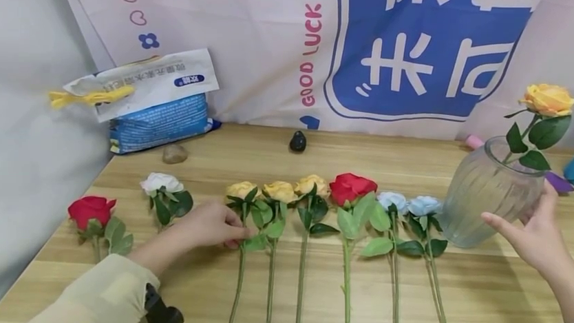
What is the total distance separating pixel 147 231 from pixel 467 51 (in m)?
0.595

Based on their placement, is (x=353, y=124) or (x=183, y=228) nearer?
(x=183, y=228)

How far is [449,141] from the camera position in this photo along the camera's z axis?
691 mm

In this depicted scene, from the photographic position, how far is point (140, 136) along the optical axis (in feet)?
1.993

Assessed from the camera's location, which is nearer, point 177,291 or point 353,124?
point 177,291

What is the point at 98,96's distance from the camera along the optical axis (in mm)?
543

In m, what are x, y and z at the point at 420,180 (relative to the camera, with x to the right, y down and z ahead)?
(0.247, 0.039, 0.595)

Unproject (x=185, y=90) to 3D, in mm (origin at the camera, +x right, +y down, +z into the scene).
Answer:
(-179, -141, 609)

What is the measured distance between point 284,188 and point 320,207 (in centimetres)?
6.8

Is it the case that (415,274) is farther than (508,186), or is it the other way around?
(415,274)

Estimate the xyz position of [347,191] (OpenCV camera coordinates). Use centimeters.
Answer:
(9.7, 5.2, 52.5)

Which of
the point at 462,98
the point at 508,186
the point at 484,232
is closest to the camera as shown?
the point at 508,186

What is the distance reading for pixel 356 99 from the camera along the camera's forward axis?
2.204ft

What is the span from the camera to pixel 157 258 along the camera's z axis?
0.380 metres

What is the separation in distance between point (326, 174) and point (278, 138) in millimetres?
144

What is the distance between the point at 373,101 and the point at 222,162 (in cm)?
32.4

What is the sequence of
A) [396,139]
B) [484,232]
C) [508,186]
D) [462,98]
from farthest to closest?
[396,139], [462,98], [484,232], [508,186]

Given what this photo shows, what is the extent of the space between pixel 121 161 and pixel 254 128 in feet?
0.828

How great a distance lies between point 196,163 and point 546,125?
1.772ft

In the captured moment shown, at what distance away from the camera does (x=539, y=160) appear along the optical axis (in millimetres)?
374

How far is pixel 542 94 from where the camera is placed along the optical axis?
1.152 feet

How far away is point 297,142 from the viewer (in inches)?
25.50

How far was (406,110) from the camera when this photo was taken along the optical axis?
0.645 meters
